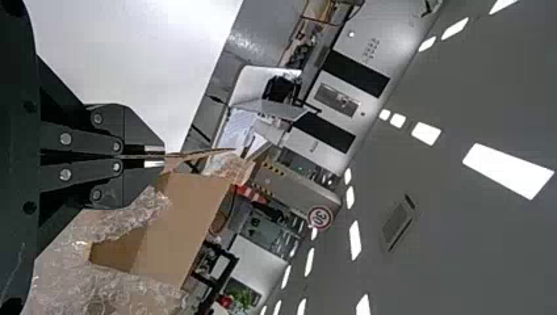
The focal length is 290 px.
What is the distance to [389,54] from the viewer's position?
9.76 m

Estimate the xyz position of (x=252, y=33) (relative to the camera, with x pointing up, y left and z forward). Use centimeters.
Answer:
(129.4, 27.3, 297.4)

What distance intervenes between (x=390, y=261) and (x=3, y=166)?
14.025 ft

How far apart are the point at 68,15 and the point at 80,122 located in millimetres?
162

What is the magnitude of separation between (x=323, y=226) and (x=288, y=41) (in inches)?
124.38

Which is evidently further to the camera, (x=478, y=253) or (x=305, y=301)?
(x=305, y=301)

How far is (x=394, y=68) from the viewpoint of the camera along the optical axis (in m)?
9.79

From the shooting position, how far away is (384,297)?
3.50 m

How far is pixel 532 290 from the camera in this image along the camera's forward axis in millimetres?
1821

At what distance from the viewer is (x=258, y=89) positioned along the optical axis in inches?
49.69

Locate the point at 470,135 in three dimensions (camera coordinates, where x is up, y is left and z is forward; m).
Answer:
(0.260, -2.410, 3.538)

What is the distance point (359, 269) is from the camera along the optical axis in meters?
4.71

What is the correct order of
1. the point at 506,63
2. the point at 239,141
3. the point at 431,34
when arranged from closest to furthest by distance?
the point at 239,141 < the point at 506,63 < the point at 431,34

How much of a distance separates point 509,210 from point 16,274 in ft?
9.93

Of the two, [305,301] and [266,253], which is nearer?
[305,301]

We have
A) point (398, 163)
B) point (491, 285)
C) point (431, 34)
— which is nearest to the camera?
point (491, 285)

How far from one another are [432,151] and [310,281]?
15.281ft

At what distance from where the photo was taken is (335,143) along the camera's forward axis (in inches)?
428.95

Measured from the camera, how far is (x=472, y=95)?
409.6cm

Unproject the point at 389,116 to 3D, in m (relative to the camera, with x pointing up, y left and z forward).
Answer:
(1.227, -3.355, 8.605)

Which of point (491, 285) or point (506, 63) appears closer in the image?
point (491, 285)

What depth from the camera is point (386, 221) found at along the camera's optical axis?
4568 mm

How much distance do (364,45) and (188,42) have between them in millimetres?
10683
